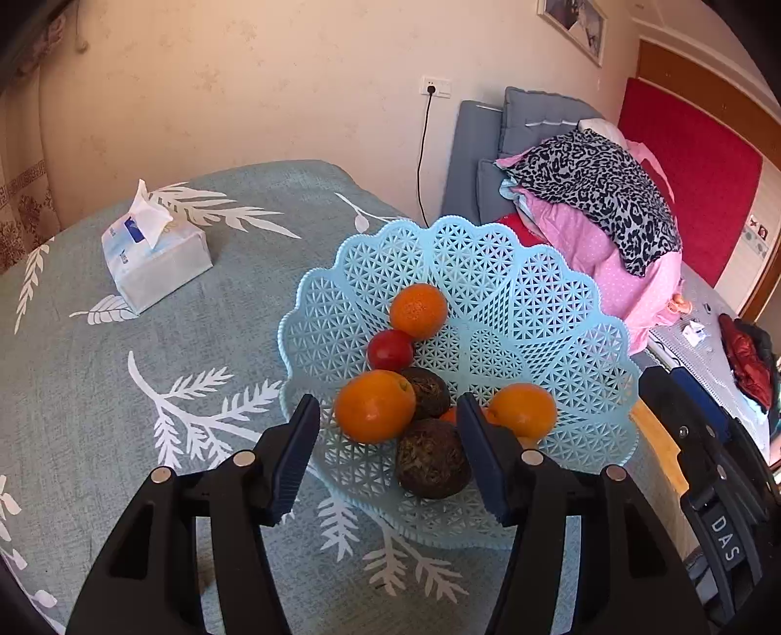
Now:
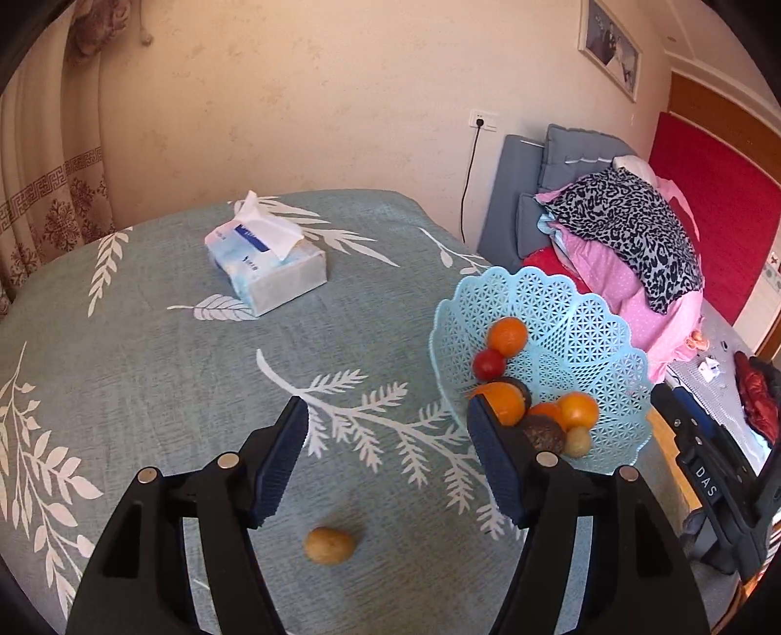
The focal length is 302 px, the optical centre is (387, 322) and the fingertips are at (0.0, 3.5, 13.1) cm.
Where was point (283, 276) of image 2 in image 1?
[156, 266]
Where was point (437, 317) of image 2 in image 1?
[300, 293]
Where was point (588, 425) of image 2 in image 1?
[540, 429]
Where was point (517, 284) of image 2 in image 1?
[433, 240]
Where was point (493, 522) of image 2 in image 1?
[389, 573]
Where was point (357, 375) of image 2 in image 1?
[222, 374]
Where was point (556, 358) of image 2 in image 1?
[496, 335]
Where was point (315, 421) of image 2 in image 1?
[171, 433]
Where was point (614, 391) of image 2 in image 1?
[580, 378]
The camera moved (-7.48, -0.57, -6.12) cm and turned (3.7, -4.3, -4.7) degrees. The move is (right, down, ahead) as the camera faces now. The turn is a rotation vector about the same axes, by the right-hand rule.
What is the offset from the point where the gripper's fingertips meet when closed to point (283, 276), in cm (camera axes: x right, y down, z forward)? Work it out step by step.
Match in image 1: (156, 266)
Lens distortion: too large to triangulate
Estimated depth ≈ 27.0 cm
Right of the camera ≈ -9.8 cm
Down from the camera ≈ -4.3 cm
From the fingertips = (right, down, depth) − fingertips = (-9.8, -4.3, 27.0) − (0.0, 3.5, 13.1) = (-9.8, -7.8, 13.9) cm
Between the fingers? no
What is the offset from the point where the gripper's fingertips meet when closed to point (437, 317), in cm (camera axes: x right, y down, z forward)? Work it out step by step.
Match in image 1: (300, 293)
Lens distortion: small
Corrected for the turn = (300, 293) rotated by (-3.7, 4.3, 4.7) degrees = (326, 307)
Shift in x = 326 − 437 = -111 px
Pixels from centre = 326 − 387 = -61 px
Depth = (focal length × move right − pixels from centre × move ahead) / shift = (302 × (-7.48) − (-61) × (-6.12)) / (-111) = (-2258.96 − 373.32) / (-111) = -2632.28 / (-111) = 23.7 cm
Right of the camera = (x − centre x) × depth / focal length = (437 − 387) × 23.7 / 302 = 3.9 cm
Down from the camera = (y − centre y) × depth / focal length = (317 − 322) × 23.7 / 302 = -0.4 cm
From the fingertips = (right, down, depth) − fingertips = (3.9, -0.4, 23.7) − (0.0, 3.5, 13.1) = (3.9, -3.9, 10.6) cm
Between the fingers? no
